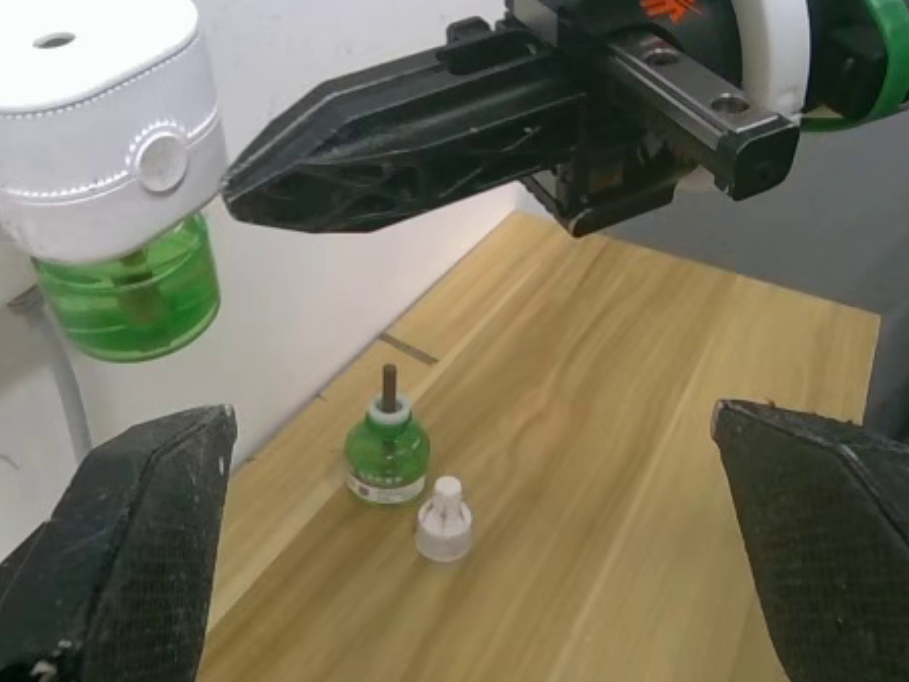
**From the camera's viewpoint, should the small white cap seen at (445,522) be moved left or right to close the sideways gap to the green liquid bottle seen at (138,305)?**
left

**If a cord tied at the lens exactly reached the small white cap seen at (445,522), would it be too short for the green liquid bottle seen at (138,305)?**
no

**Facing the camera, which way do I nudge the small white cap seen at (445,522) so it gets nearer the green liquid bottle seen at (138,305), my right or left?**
right

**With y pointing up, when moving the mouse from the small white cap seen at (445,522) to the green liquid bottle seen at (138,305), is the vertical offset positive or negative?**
positive

